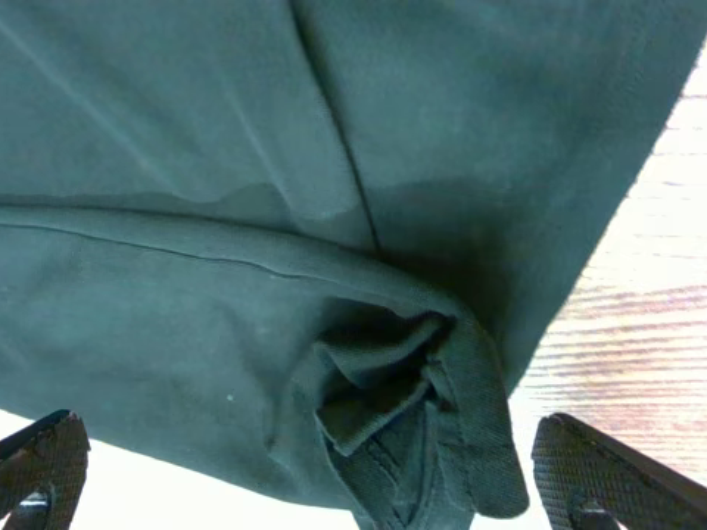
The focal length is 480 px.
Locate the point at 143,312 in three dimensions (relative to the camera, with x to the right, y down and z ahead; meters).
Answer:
(-0.103, 0.023, 0.226)

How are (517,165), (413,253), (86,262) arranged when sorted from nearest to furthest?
(517,165) → (413,253) → (86,262)

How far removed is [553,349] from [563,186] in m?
0.063

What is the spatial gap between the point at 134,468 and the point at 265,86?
0.214 m

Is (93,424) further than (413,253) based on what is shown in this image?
Yes

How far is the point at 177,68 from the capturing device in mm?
191

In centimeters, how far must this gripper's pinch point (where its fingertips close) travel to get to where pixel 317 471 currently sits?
13.9

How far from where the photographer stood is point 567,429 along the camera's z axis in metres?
0.087

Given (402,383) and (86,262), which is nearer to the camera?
(402,383)

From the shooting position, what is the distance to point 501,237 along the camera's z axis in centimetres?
18.3

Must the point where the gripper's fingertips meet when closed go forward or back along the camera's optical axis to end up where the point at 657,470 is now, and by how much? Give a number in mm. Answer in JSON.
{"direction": "back", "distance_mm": 22}

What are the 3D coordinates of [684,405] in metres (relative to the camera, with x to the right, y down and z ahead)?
(0.121, 0.052, 0.186)

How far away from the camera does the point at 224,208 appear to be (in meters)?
0.204

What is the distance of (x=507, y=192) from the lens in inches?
7.00

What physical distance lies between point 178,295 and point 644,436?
20.1 cm

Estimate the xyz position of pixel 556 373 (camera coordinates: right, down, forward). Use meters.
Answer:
(0.078, 0.042, 0.193)

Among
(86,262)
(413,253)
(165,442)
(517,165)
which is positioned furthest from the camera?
(165,442)

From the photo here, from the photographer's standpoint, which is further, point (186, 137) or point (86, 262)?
point (86, 262)

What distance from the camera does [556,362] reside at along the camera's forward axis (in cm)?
19.2

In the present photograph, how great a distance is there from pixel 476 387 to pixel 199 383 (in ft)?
0.436

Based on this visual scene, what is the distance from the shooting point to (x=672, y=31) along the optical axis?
0.158 metres

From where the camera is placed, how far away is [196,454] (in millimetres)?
240

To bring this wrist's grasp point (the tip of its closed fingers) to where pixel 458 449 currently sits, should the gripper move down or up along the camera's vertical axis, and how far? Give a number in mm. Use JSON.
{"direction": "down", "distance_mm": 35}

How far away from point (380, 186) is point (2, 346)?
0.231 metres

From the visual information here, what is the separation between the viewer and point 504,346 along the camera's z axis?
19.2cm

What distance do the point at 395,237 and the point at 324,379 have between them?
69mm

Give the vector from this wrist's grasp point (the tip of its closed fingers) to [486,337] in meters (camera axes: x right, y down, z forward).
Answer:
(0.058, -0.007, 0.088)
